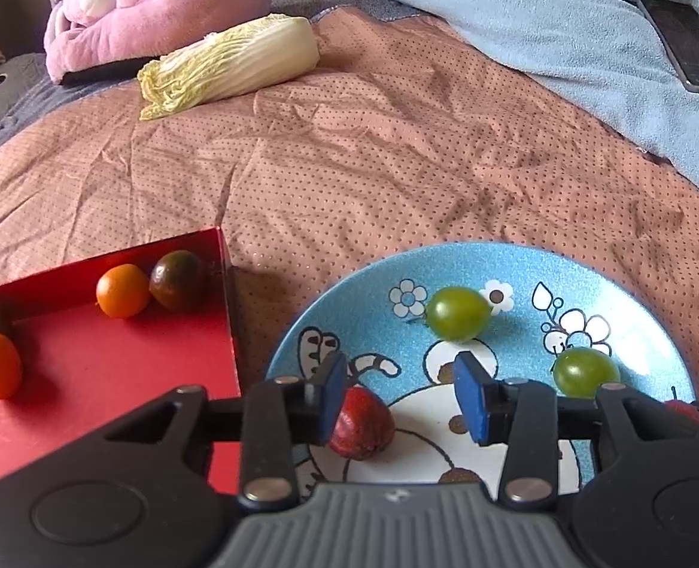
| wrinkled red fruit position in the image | x=361, y=422 |
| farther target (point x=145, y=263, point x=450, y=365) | point x=145, y=263 |
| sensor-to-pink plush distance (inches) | 17.9 |
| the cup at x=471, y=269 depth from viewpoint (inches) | Not visible. |
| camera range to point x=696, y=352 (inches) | 8.1 |
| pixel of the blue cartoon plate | x=620, y=297 |
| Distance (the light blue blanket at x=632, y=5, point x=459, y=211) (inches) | 13.6 |
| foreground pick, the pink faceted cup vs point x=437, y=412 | No pink faceted cup in view. |
